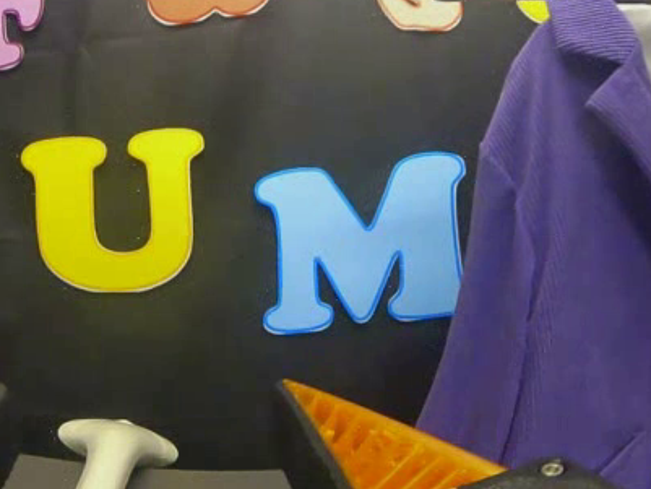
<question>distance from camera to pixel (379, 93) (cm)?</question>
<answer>~89.1 cm</answer>
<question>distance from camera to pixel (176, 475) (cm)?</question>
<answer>~43.8 cm</answer>
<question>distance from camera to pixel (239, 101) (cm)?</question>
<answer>~85.2 cm</answer>
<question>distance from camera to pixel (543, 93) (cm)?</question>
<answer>~33.1 cm</answer>
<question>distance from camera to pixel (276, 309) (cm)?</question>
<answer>~87.4 cm</answer>
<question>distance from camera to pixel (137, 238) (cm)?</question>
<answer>~83.0 cm</answer>
